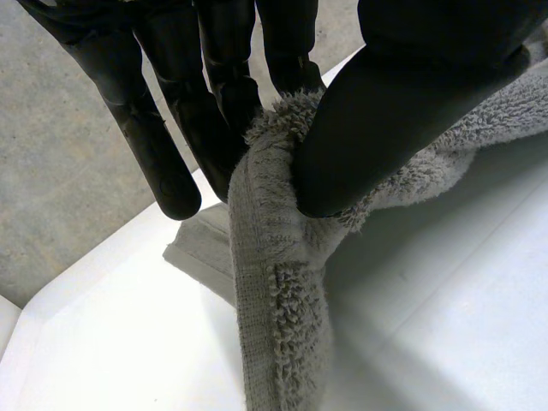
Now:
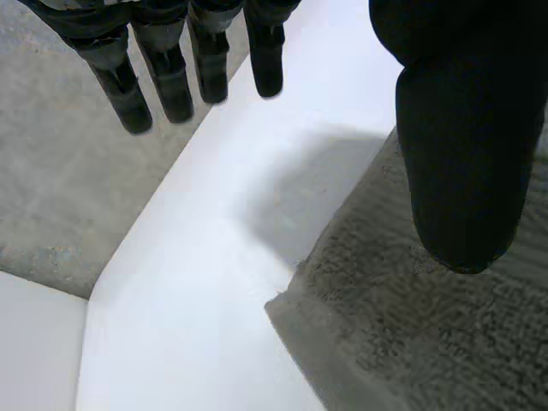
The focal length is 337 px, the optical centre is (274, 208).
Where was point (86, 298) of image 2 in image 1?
[21, 307]
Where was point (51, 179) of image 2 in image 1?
[33, 197]
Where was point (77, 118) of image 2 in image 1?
[75, 157]
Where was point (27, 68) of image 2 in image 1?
[52, 112]
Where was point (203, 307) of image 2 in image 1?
[133, 332]
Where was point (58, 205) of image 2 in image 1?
[30, 220]
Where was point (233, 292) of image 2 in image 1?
[157, 325]
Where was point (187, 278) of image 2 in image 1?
[126, 309]
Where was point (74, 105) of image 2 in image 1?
[76, 147]
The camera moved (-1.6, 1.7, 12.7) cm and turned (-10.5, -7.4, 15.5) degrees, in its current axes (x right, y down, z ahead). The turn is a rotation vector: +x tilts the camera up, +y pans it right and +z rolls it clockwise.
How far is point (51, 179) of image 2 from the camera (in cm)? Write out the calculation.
Same point in image 1: (33, 197)
Lens distortion: small
With the camera's turn undone = (33, 197) rotated by (10.5, 7.4, -15.5) degrees = (89, 193)
Parallax in x = 89 - 51 = 38 px
Pixels from centre = 89 - 274 = -185 px
Depth = (focal length × move right - pixels from centre × move ahead) / parallax = (337 × (-1.6) - (-185) × 12.7) / 38 = (-539.2 - (-2349.5)) / 38 = 1810.3 / 38 = 47.6 cm
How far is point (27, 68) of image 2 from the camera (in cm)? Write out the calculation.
Same point in image 1: (52, 112)
Lens distortion: small
With the camera's turn undone = (52, 112) rotated by (10.5, 7.4, -15.5) degrees = (75, 110)
Parallax in x = 75 - 27 = 48 px
Pixels from centre = 75 - 274 = -199 px
Depth = (focal length × move right - pixels from centre × move ahead) / parallax = (337 × (-1.6) - (-199) × 12.7) / 48 = (-539.2 - (-2527.3)) / 48 = 1988.1 / 48 = 41.4 cm
